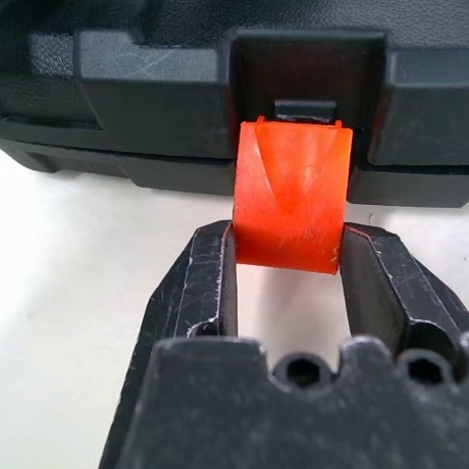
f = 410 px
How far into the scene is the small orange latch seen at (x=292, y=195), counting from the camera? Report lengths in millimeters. About 97mm.
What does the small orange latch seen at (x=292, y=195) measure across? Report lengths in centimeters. About 2.7cm.
